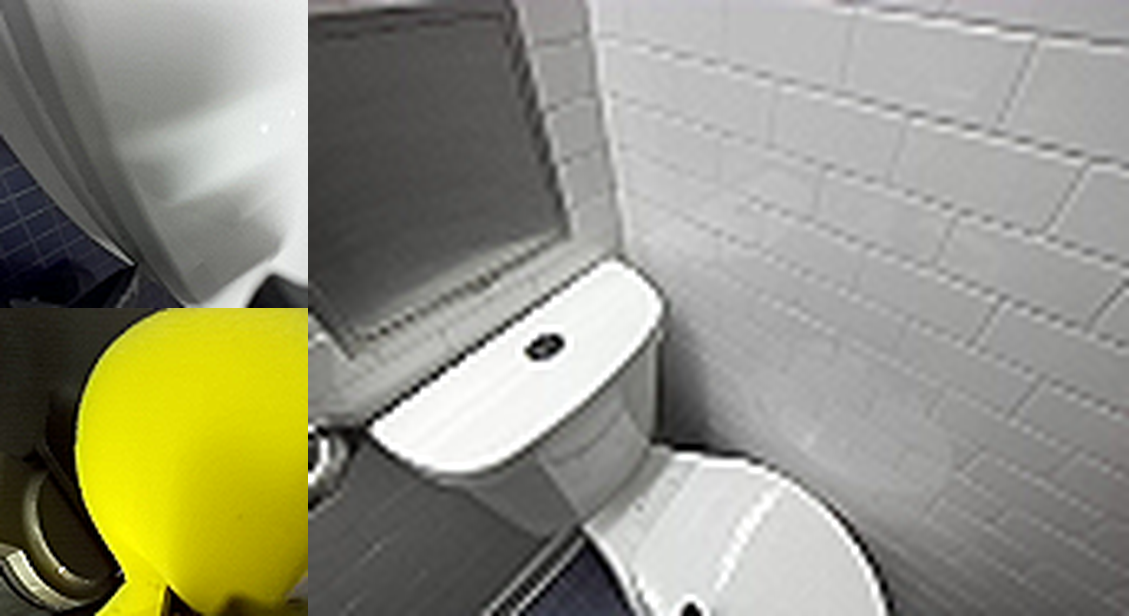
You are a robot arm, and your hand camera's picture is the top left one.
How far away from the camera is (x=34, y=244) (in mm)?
596

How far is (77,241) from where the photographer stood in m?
0.656

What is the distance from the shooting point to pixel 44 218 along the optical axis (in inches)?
23.45

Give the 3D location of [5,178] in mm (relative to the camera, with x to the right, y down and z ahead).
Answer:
(-261, 44, 533)

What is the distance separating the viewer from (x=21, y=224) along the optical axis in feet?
1.872

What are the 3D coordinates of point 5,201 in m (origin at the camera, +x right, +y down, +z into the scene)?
(-0.266, 0.086, 0.542)

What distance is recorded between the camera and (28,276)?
604 mm

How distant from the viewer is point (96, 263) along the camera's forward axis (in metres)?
0.707

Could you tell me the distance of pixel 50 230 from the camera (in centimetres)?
61.2

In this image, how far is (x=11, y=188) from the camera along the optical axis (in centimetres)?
54.3

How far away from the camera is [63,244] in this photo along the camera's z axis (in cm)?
63.8

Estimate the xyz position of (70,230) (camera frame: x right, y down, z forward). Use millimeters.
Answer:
(-178, 166, 640)
